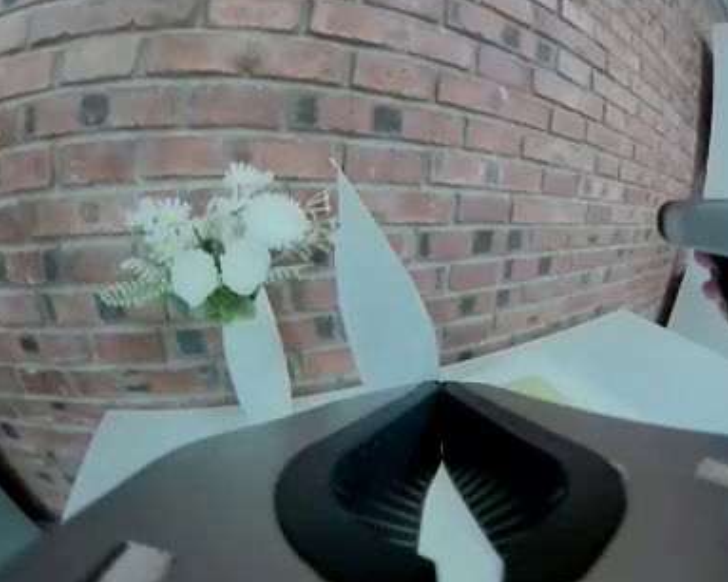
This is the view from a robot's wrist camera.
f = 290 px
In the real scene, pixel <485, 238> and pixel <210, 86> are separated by 447 mm, point to point.
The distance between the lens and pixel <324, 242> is 383 mm.
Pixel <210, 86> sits 274 mm from the camera.
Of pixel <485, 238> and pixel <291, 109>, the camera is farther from pixel <485, 238>.
